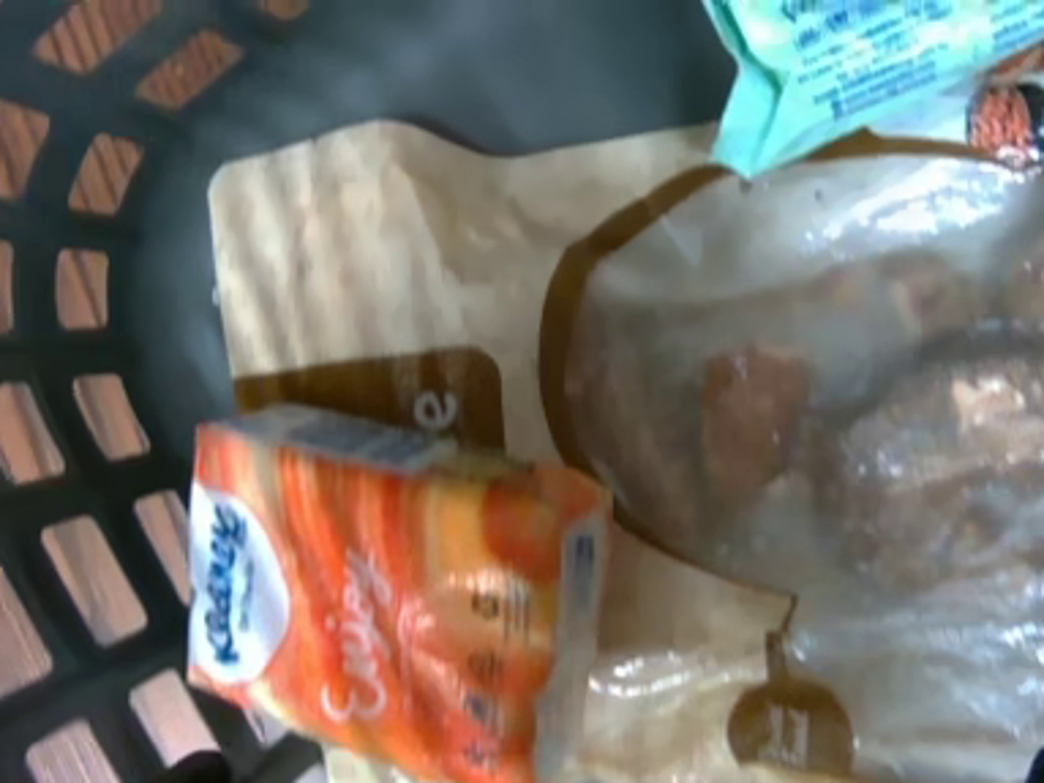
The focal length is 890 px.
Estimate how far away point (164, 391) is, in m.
0.205
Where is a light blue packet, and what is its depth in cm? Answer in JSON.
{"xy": [838, 58], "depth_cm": 14.3}
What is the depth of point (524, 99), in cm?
18.2
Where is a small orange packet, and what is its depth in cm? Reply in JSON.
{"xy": [396, 555], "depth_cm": 14.3}
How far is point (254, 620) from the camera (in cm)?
15.8
